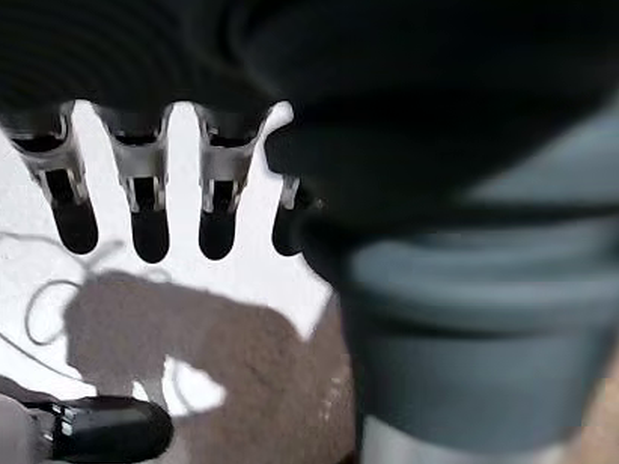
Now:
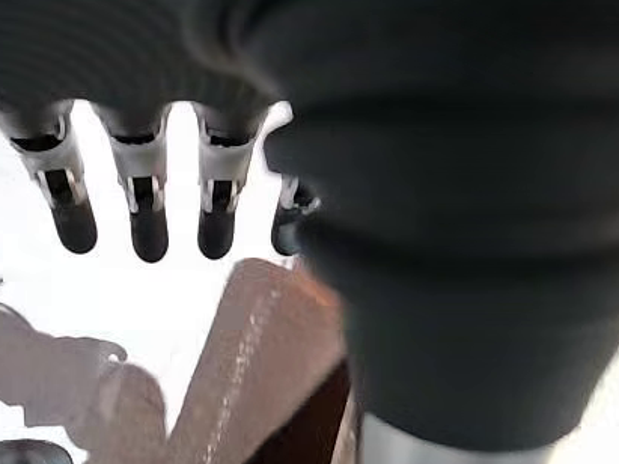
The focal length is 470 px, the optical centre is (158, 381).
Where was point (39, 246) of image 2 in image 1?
hidden
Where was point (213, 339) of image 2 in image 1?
[330, 311]
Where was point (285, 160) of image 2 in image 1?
on the gripper
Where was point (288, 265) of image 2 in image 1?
hidden
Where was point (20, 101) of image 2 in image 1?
on the gripper
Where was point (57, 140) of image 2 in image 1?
on the gripper
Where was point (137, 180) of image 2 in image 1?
on the gripper
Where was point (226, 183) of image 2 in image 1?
on the gripper
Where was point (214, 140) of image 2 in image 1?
on the gripper
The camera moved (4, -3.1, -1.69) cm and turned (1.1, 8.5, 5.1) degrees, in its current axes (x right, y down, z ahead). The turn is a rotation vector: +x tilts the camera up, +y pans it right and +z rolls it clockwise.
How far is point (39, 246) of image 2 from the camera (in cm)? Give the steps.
Same point in image 1: hidden, so can't triangulate
Depth ≈ 54.4 cm
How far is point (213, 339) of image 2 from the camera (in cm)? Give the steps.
Same point in image 1: (330, 311)
Lens distortion: small
With the camera's turn undone = (330, 311) rotated by (-1.1, -8.5, -5.1) degrees = (248, 312)
Parallax in x = 248 - 213 = 35 px
Pixels from centre = 248 - 158 = 90 px
Depth = (focal length × move right - pixels from centre × move ahead) / parallax = (470 × 4 - 90 × (-1.69)) / 35 = (1880 - (-152.1)) / 35 = 2032.1 / 35 = 58.1 cm
